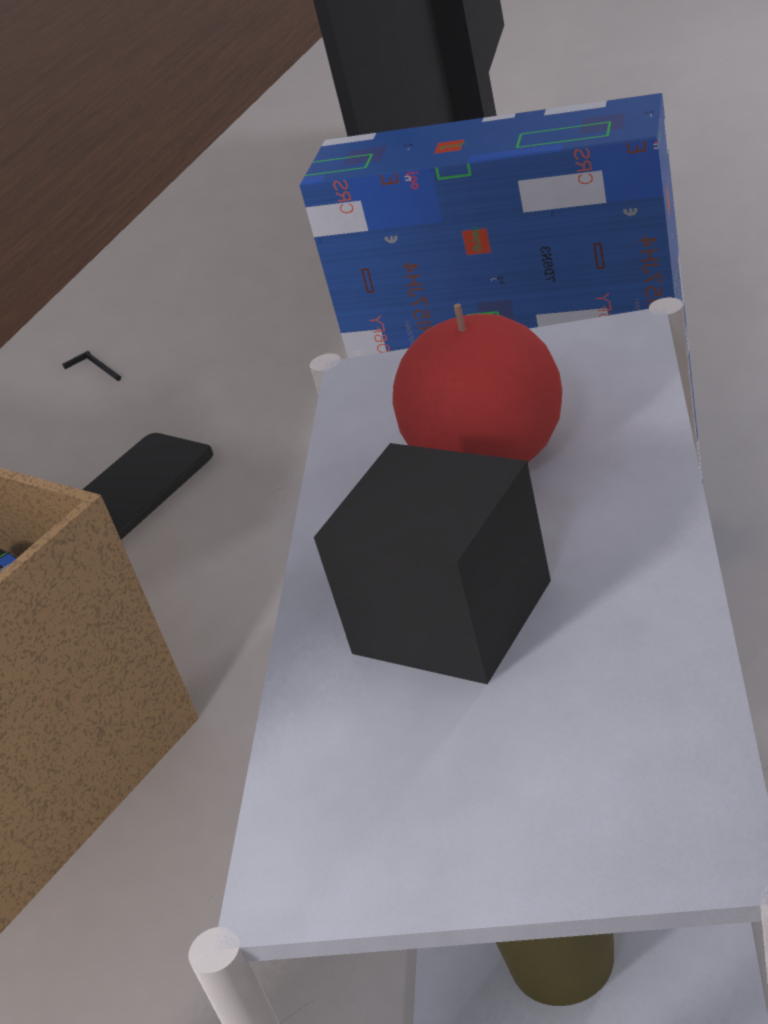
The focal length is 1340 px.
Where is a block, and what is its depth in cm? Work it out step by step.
Position in the image: (436, 560)
Edges: (418, 668), (446, 450)
Size in pixels = √((446 − 418)² + (668 − 450)²) = 220 px
True size ≈ 7.2 cm
Depth = focal length × true size ÷ size in pixels = 1340 × 7.2 ÷ 220 = 43.9 cm
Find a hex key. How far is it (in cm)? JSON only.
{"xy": [94, 361], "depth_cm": 119.3}
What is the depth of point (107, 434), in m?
1.095
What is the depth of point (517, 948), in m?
0.565
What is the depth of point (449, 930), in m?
0.357
